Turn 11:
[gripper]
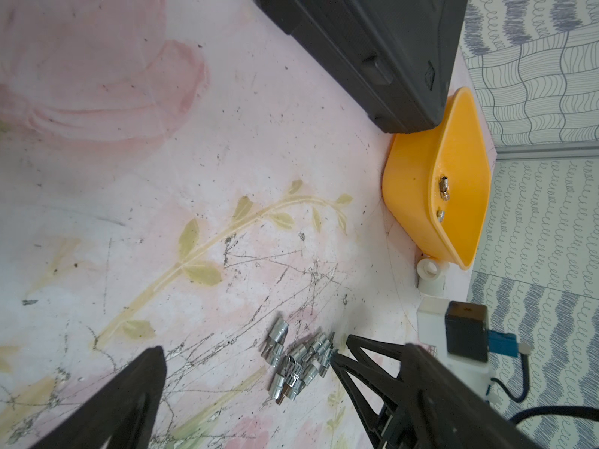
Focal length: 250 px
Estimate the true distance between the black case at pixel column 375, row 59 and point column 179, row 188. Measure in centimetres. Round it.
17
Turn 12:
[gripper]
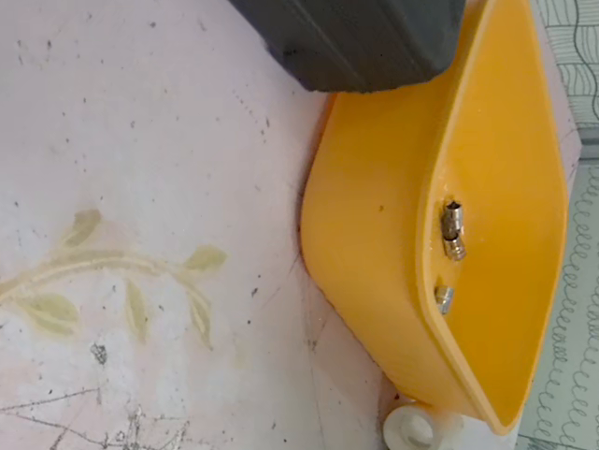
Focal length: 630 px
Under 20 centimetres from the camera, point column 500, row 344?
no
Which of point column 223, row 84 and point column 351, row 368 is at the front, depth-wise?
point column 223, row 84
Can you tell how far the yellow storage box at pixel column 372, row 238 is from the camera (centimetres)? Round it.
32
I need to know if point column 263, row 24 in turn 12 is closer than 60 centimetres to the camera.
yes
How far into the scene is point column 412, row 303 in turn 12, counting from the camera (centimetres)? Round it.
32
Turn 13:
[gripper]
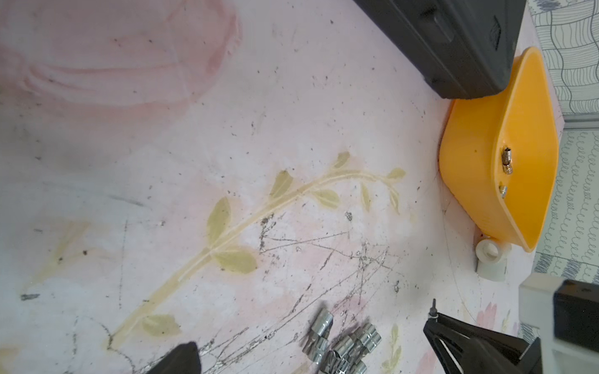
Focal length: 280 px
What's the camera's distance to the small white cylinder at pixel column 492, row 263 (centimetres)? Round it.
37
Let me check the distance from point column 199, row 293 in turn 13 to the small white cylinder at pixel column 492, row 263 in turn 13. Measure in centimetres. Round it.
39
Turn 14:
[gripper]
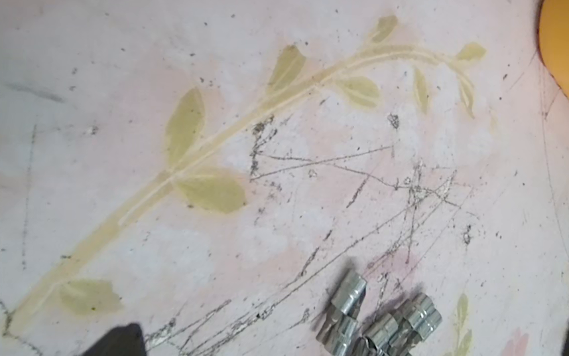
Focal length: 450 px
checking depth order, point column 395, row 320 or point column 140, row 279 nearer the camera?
point column 140, row 279
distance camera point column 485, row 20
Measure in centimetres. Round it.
24
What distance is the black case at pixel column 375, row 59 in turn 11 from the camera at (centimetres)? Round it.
19
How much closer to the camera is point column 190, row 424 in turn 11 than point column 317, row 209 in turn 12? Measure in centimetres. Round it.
15
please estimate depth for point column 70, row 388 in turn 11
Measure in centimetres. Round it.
13
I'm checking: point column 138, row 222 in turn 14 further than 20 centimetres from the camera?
no
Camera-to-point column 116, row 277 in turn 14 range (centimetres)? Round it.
17
